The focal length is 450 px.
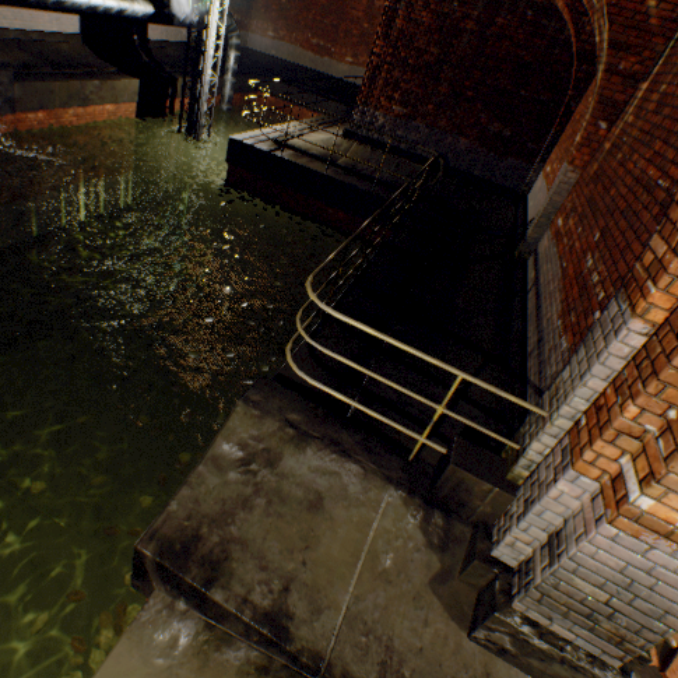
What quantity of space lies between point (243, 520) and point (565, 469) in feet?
7.34

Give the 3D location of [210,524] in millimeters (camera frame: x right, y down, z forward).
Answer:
(-974, 1368, 3379)

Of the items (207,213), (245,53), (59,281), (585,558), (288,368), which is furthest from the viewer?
(245,53)

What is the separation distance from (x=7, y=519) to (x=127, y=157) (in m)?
11.5

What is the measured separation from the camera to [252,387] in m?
4.09

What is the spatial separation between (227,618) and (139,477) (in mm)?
6648

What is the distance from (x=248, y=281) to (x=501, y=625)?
11.1 metres

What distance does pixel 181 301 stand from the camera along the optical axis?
12.8m

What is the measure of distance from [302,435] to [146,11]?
13762 mm

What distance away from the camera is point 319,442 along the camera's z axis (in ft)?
12.7

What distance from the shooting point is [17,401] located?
9.35 meters

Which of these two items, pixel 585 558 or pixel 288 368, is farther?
pixel 288 368

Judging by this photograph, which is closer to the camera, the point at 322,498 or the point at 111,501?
the point at 322,498

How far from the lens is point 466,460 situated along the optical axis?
3.62 m

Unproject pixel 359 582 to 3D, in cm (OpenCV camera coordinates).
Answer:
(13, 173, 341)

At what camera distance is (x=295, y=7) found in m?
19.5

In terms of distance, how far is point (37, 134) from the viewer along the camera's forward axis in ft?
35.2

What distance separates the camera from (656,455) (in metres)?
2.47

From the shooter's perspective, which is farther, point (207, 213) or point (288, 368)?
point (207, 213)

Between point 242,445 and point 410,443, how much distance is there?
156 cm

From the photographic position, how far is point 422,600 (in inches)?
136

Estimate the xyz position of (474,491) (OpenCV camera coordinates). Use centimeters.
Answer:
(99, 112, 359)

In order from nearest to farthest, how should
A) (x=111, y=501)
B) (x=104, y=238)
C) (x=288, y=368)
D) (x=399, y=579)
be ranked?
(x=399, y=579) → (x=288, y=368) → (x=111, y=501) → (x=104, y=238)
